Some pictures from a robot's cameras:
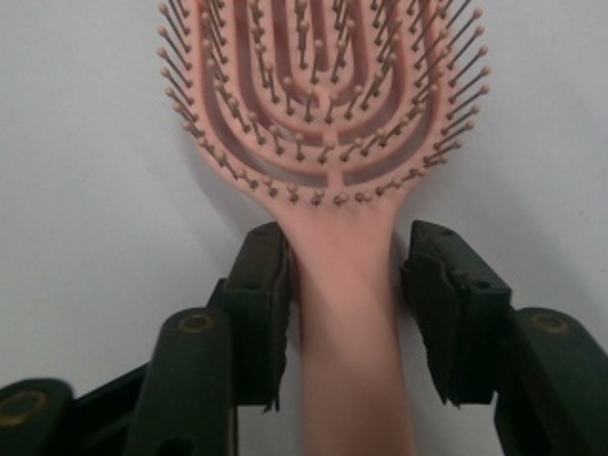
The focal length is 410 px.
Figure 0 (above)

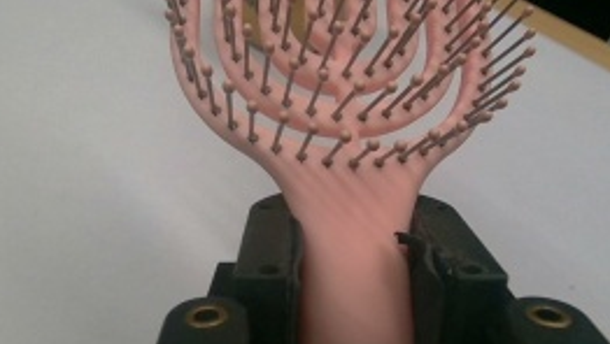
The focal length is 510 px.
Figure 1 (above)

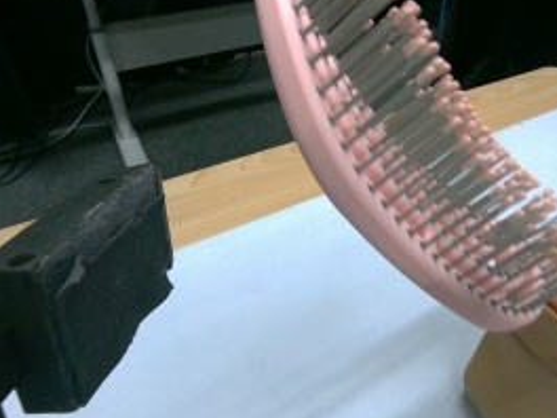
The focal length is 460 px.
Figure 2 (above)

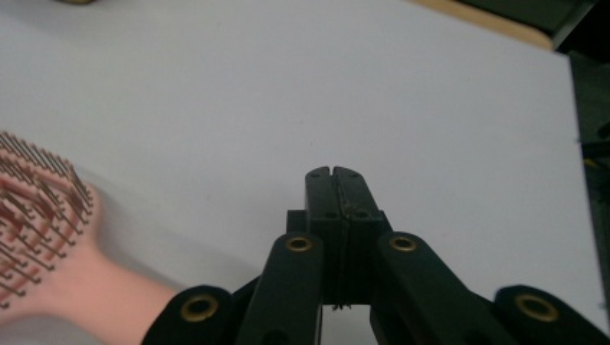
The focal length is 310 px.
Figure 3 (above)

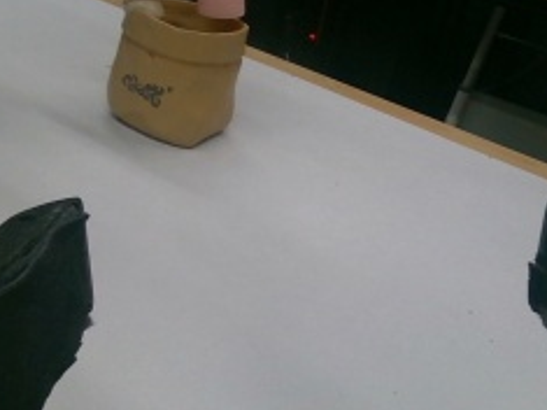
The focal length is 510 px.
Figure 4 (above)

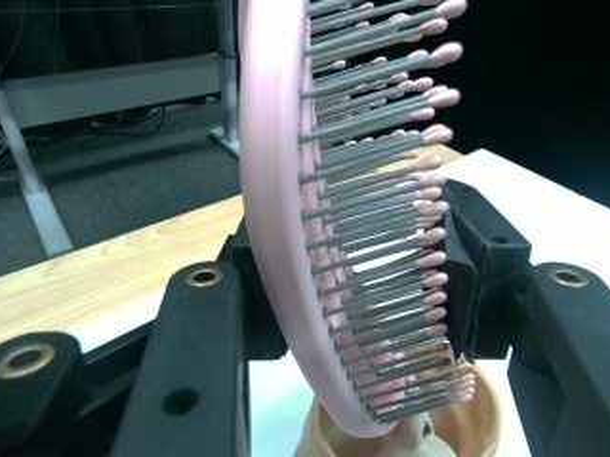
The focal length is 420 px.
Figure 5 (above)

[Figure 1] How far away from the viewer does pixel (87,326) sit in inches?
7 in
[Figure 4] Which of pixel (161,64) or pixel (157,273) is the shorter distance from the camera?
pixel (157,273)
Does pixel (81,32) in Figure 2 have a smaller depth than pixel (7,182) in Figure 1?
no
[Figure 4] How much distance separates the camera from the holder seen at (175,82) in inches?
12 in
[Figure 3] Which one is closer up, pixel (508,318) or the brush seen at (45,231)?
pixel (508,318)
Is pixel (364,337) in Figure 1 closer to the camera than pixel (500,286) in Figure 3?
yes
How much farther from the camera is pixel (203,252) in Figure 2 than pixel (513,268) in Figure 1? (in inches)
3 in
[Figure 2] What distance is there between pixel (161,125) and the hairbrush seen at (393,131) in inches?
68 in
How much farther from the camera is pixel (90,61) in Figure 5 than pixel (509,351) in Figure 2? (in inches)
55 in
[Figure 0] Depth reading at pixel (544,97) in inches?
4 in
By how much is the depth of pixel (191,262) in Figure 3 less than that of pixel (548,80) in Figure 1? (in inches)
9 in
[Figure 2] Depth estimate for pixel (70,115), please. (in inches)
71 in
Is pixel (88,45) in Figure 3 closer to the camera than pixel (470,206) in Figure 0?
no
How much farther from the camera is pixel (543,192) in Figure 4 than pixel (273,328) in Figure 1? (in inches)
12 in
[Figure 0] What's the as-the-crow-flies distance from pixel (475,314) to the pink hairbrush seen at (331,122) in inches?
2 in
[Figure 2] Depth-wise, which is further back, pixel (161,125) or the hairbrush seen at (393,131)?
pixel (161,125)
